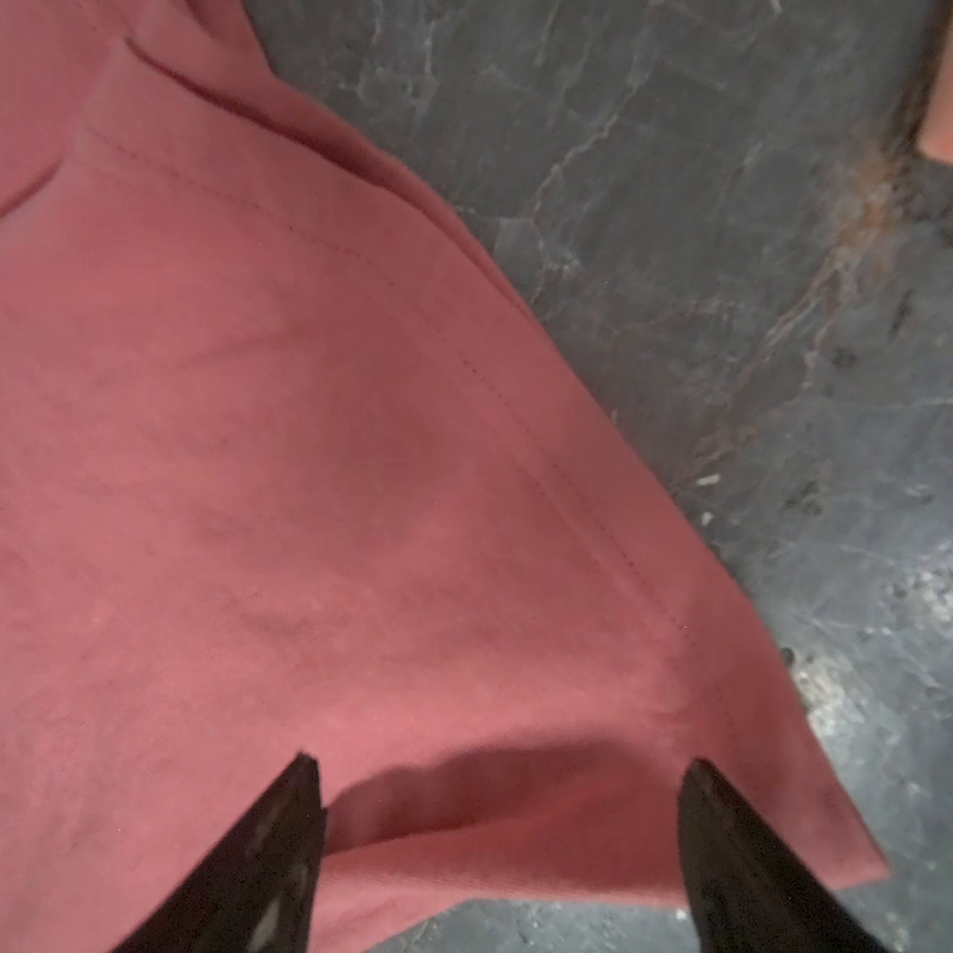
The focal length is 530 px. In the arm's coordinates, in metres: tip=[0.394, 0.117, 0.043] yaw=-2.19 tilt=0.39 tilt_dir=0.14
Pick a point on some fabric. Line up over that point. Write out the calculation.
Fabric: at (215, 498)
Spot straight below the gripper: (532, 684)
Error right in the image ≈ -0.081 m
Error up in the image ≈ 0.037 m
Image right, in the arm's axes = (cos(yaw), sin(yaw)) = (cos(-2.19), sin(-2.19)) = (-0.580, -0.814)
Image up, in the arm's axes = (-sin(yaw), cos(yaw)) = (0.814, -0.580)
Move = error right · image right + error up · image up = -0.081 · (-0.580, -0.814) + 0.037 · (0.814, -0.580) = (0.077, 0.044) m
New position = tip + move = (0.394, 0.117) + (0.077, 0.044) = (0.471, 0.161) m
Distance to move = √(0.077² + 0.044²) = 0.089 m
Already lined up (within 0.02 m)? 0.089 ≥ 0.02, so no
